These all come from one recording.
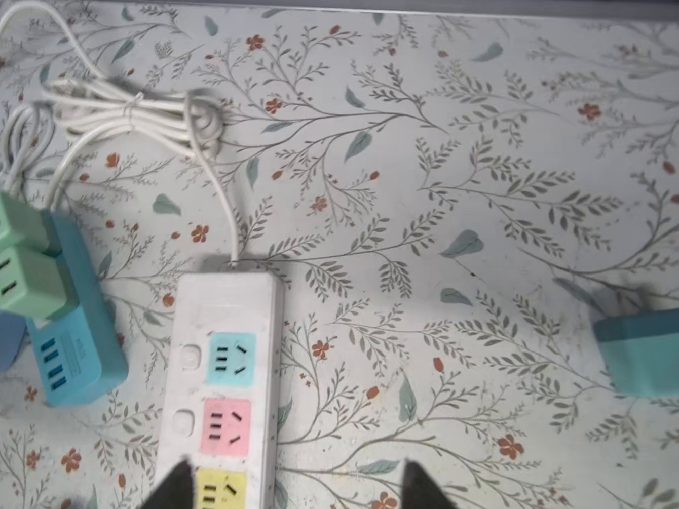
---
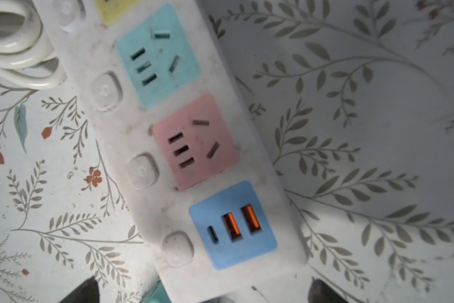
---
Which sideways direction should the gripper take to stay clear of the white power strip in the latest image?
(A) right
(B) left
(A)
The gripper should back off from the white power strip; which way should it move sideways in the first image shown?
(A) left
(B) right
(B)
